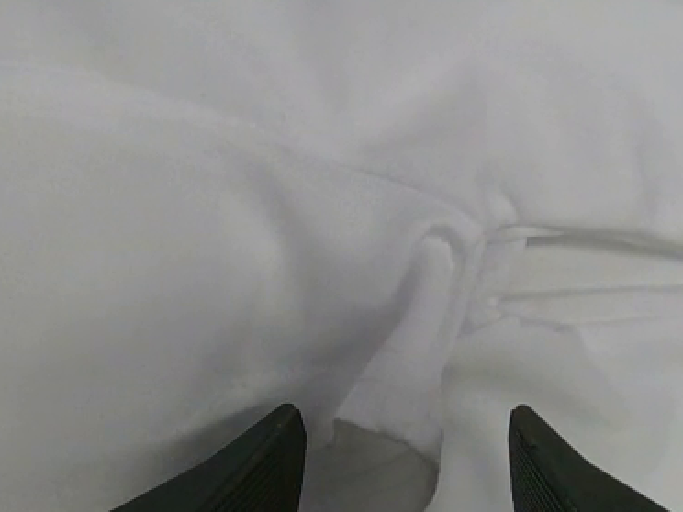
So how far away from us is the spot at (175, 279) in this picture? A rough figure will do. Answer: 16 centimeters, roughly.
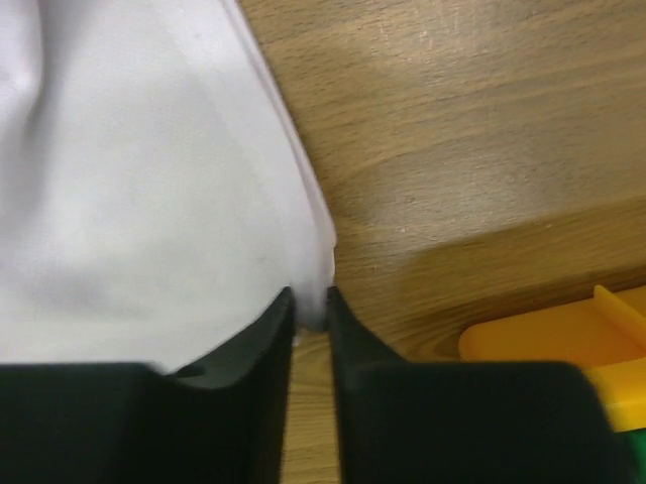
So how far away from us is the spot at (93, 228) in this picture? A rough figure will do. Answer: 14 centimeters, roughly.
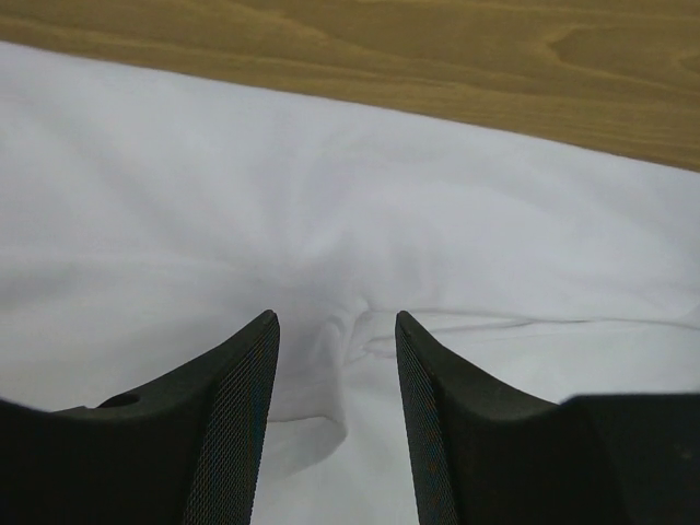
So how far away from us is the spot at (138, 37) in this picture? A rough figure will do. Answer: 19 centimeters, roughly.
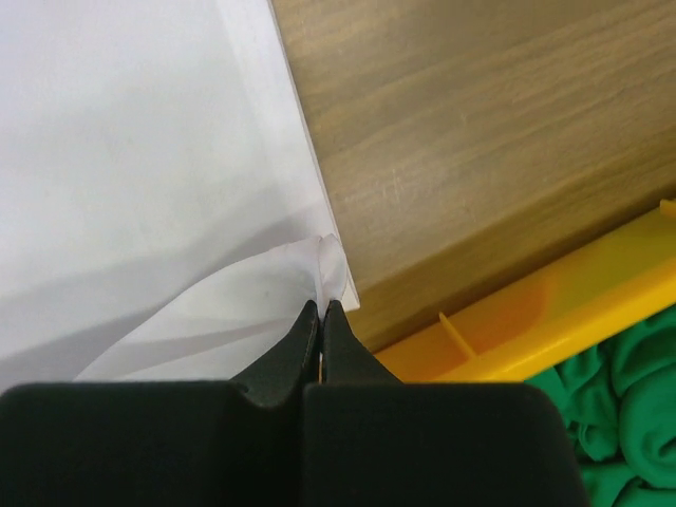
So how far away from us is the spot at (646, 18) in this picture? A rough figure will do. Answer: 18 centimeters, roughly.
